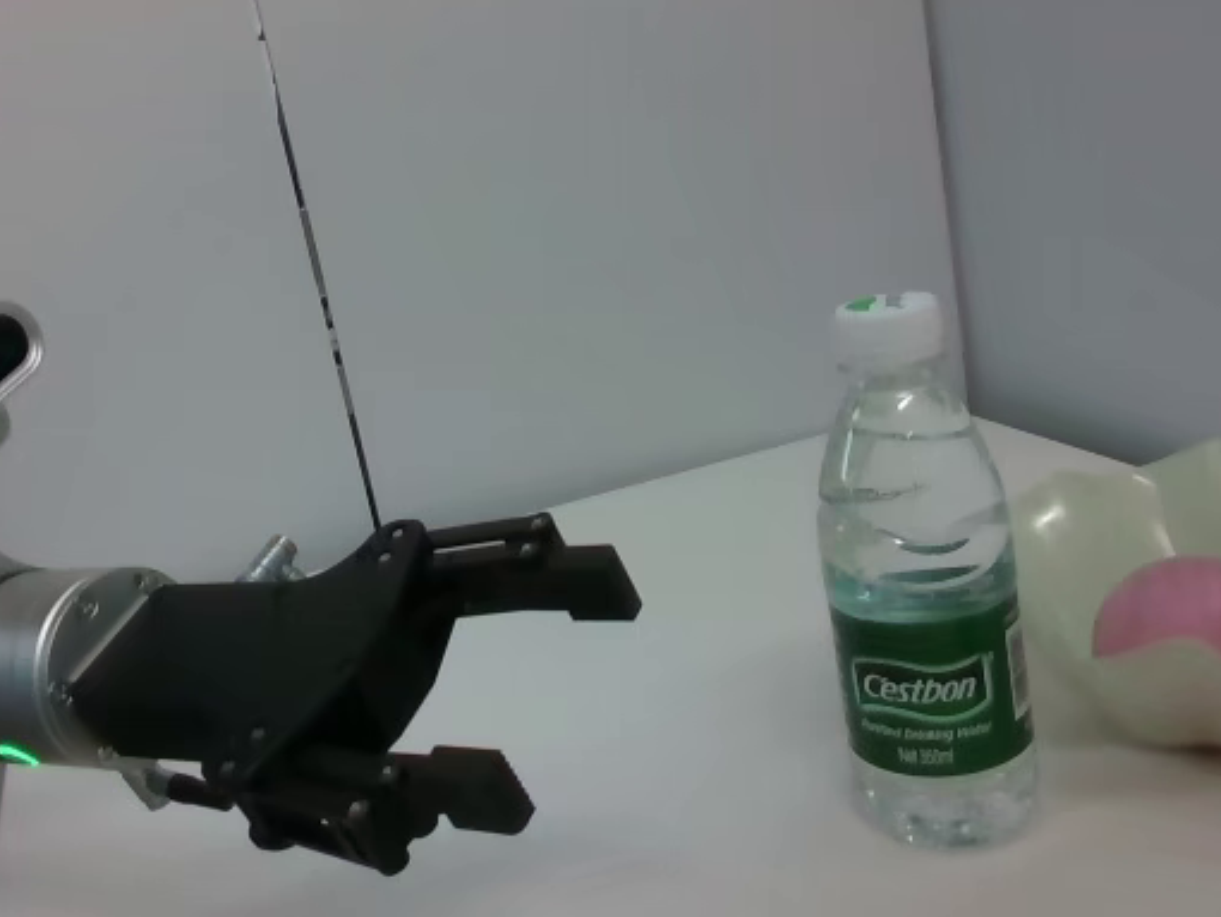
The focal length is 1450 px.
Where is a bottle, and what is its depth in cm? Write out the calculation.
Position in the image: (934, 623)
Edge pixels: (887, 296), (949, 845)
Size in pixels = sqrt((949 - 887)**2 + (845 - 296)**2) = 552 px
Actual size ~ 17.9 cm
Distance = focal length * actual size / size in pixels = 1450 * 17.9 / 552 = 47.0 cm
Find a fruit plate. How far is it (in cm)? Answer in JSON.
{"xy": [1136, 523], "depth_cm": 61.6}
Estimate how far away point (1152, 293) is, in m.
0.76
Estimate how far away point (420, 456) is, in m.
0.91
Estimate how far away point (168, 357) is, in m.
0.85
